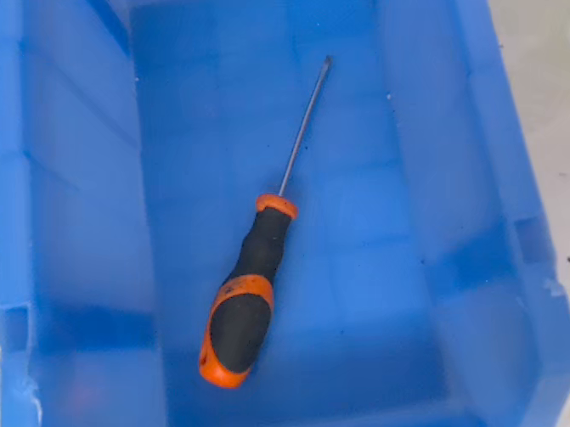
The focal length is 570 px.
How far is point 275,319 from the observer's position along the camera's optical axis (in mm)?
258

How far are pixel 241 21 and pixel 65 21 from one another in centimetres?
10.0

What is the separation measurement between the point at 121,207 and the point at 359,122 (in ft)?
0.379

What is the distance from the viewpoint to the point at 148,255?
0.263 m

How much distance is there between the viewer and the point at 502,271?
0.527 ft

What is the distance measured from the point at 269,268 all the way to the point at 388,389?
7.1 cm

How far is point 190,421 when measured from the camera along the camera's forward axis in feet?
0.832

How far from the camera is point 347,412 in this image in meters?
0.250

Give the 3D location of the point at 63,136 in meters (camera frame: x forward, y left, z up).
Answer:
(0.192, 0.075, 0.024)

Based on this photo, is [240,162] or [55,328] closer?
[55,328]

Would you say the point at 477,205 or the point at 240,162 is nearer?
the point at 477,205

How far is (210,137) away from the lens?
0.901ft

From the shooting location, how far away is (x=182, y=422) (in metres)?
0.254

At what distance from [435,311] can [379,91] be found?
100mm

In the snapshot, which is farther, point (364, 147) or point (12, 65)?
point (364, 147)

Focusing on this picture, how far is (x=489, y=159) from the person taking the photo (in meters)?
0.156

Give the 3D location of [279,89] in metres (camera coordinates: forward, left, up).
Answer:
(0.276, 0.003, 0.056)
